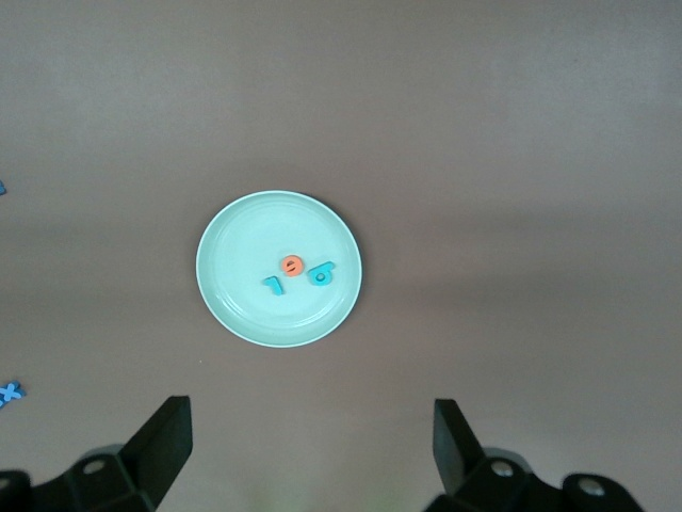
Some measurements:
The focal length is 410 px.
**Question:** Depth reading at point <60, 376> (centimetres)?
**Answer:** 56.3 centimeters

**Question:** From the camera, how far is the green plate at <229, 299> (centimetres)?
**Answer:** 52.3 centimeters

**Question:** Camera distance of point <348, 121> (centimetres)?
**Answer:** 47.4 centimeters

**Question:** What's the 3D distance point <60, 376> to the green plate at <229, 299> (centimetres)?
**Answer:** 27.3 centimeters

